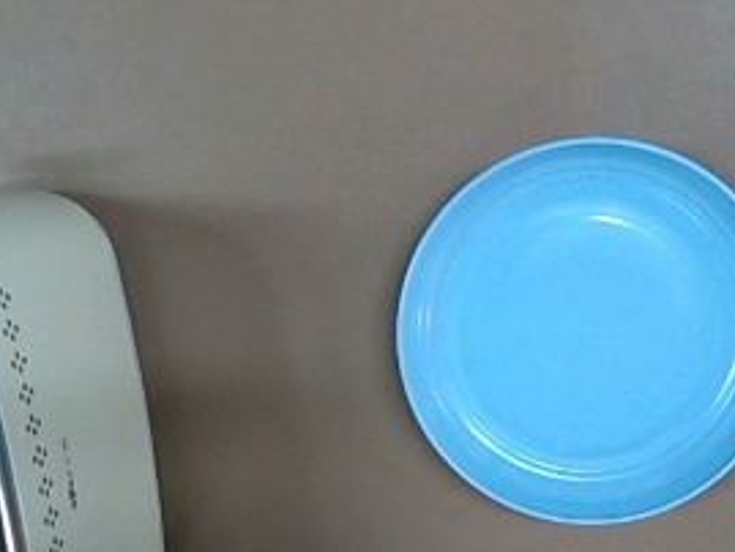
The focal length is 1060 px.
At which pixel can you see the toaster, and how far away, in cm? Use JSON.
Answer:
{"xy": [56, 427], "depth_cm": 45.7}

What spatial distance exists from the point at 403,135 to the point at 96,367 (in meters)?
0.193

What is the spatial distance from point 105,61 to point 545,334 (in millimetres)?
270

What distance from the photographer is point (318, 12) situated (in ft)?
1.821

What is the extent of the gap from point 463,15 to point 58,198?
22.6 centimetres

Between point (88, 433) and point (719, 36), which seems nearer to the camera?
point (88, 433)

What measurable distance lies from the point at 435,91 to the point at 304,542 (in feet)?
0.837

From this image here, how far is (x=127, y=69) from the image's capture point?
1.870ft

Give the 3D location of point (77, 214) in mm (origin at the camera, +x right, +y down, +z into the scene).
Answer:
(-146, -30, 551)

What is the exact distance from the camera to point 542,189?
53.8 centimetres

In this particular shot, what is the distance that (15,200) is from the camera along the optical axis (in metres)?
0.510

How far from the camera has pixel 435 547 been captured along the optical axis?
57.7 centimetres

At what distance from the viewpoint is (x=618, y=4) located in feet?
1.761

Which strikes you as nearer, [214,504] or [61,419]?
[61,419]

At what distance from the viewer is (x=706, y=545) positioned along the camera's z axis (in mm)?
558

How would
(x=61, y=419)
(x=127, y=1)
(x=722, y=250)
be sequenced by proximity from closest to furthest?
1. (x=61, y=419)
2. (x=722, y=250)
3. (x=127, y=1)

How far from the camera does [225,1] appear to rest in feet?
1.838

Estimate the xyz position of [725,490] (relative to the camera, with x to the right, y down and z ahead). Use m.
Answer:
(0.194, 0.116, 0.554)
